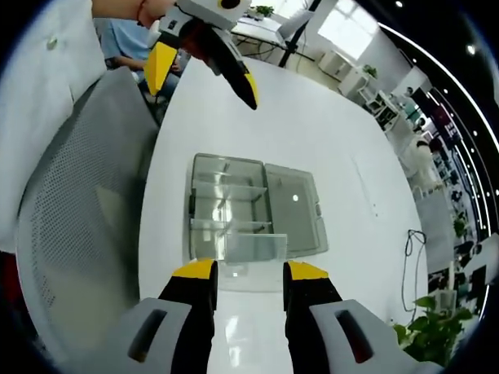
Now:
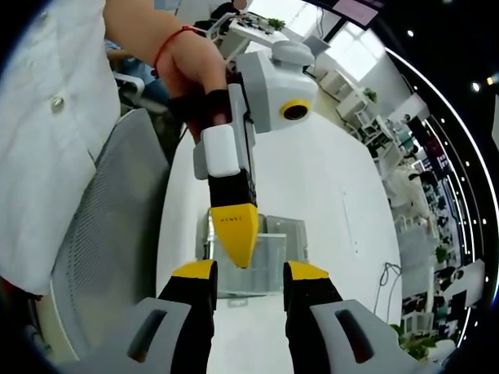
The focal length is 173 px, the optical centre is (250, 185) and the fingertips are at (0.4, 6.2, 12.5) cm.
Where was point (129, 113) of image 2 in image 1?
[114, 71]
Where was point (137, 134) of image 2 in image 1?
[122, 91]
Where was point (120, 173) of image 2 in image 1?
[102, 127]
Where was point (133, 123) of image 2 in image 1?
[118, 80]
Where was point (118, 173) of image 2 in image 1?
[100, 128]
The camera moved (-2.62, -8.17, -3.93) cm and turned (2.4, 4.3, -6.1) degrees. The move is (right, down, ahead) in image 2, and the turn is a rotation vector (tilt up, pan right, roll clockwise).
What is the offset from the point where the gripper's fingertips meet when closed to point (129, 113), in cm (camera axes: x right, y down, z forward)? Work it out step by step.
Match in image 1: (114, 71)
Lens distortion: too large to triangulate
Estimated depth ≈ 18.5 cm
Right of the camera ≈ -17.2 cm
Down from the camera ≈ -10.2 cm
Offset = (right, down, depth) - fingertips = (-17.2, -10.2, 18.5) - (0.4, 6.2, 12.5) = (-17.6, -16.4, 6.0) cm
Between the fingers? no
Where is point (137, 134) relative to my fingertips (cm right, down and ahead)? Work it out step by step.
Match in image 1: (122, 91)
Lens distortion: too large to triangulate
Estimated depth ≈ 21.2 cm
Right of the camera ≈ -17.1 cm
Down from the camera ≈ -7.7 cm
Offset = (right, down, depth) - fingertips = (-17.1, -7.7, 21.2) - (0.4, 6.2, 12.5) = (-17.5, -13.9, 8.7) cm
Between the fingers? no
